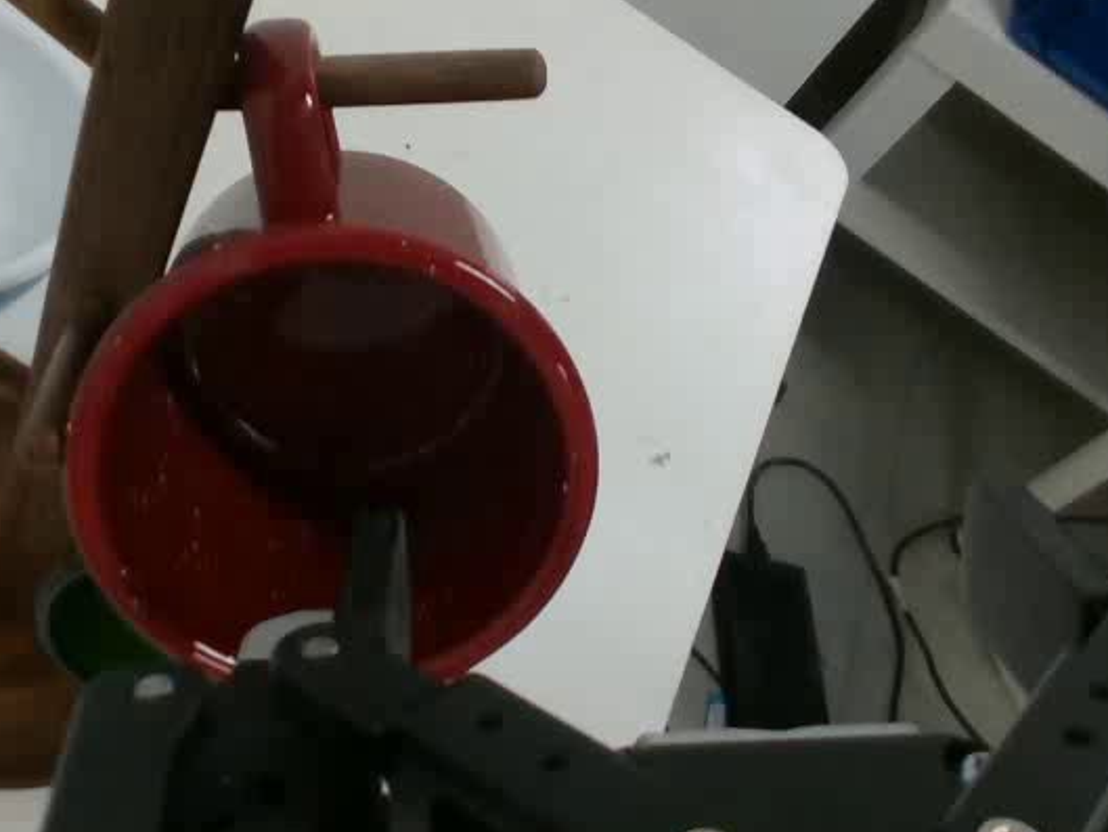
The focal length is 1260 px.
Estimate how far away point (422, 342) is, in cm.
31.8
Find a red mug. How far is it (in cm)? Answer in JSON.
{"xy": [355, 338], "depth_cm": 31.8}
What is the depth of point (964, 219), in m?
1.504
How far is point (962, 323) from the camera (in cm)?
176.3
